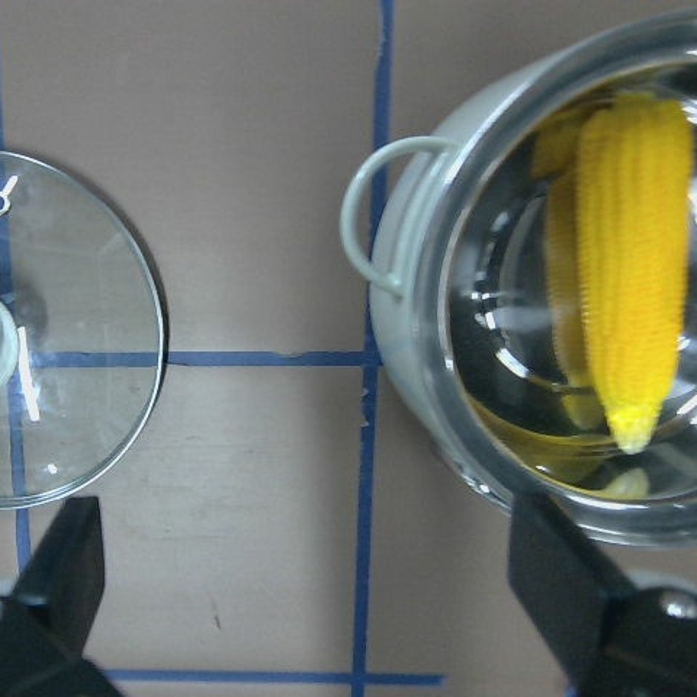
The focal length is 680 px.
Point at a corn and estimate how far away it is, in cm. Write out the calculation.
Pixel: (636, 148)
Opposite edges: (635, 95), (635, 452)
Size in pixels = 452 − 95 = 357 px
True size ≈ 18.4 cm
Distance = focal length × true size ÷ size in pixels = 680 × 18.4 ÷ 357 = 35.0 cm
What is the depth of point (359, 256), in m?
0.312
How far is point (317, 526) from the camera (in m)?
0.463
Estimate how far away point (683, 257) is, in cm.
33.7
